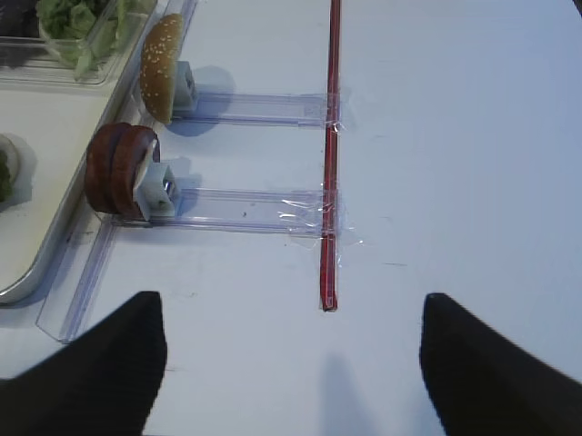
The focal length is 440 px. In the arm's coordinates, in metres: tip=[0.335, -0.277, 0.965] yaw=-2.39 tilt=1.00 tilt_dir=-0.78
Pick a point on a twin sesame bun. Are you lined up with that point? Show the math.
Twin sesame bun: at (159, 65)
Where the gripper would land, going straight down: (307, 432)
Offset right in the picture ≈ -0.103 m
Offset up in the picture ≈ 0.234 m
Picture right, in the arm's axes = (cos(yaw), sin(yaw)) = (cos(-2.39), sin(-2.39)) = (-0.731, -0.683)
Picture up, in the arm's axes = (-sin(yaw), cos(yaw)) = (0.683, -0.731)
Move = offset right × picture right + offset up × picture up = -0.103 × (-0.731, -0.683) + 0.234 × (0.683, -0.731) = (0.235, -0.101) m
Target = tip + move = (0.335, -0.277) + (0.235, -0.101) = (0.570, -0.378) m
Distance to move = √(0.235² + (-0.101)²) = 0.256 m
Lined up (within 0.02 m)? 0.256 ≥ 0.02, so no
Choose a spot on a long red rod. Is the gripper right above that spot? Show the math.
Long red rod: at (329, 154)
Where the gripper would land, going straight down: (307, 432)
Offset right in the picture ≈ 0.023 m
Offset up in the picture ≈ 0.212 m
Picture right, in the arm's axes = (cos(yaw), sin(yaw)) = (cos(-2.39), sin(-2.39)) = (-0.731, -0.683)
Picture up, in the arm's axes = (-sin(yaw), cos(yaw)) = (0.683, -0.731)
Move = offset right × picture right + offset up × picture up = 0.023 × (-0.731, -0.683) + 0.212 × (0.683, -0.731) = (0.128, -0.171) m
Target = tip + move = (0.335, -0.277) + (0.128, -0.171) = (0.463, -0.448) m
Distance to move = √(0.128² + (-0.171)²) = 0.214 m
Lined up (within 0.02 m)? 0.214 ≥ 0.02, so no
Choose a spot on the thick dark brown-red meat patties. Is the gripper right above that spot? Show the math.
Thick dark brown-red meat patties: at (124, 170)
Where the gripper would land, going straight down: (307, 432)
Offset right in the picture ≈ -0.118 m
Offset up in the picture ≈ 0.148 m
Picture right, in the arm's axes = (cos(yaw), sin(yaw)) = (cos(-2.39), sin(-2.39)) = (-0.731, -0.683)
Picture up, in the arm's axes = (-sin(yaw), cos(yaw)) = (0.683, -0.731)
Move = offset right × picture right + offset up × picture up = -0.118 × (-0.731, -0.683) + 0.148 × (0.683, -0.731) = (0.187, -0.028) m
Target = tip + move = (0.335, -0.277) + (0.187, -0.028) = (0.522, -0.305) m
Distance to move = √(0.187² + (-0.028)²) = 0.189 m
Lined up (within 0.02 m)? 0.189 ≥ 0.02, so no
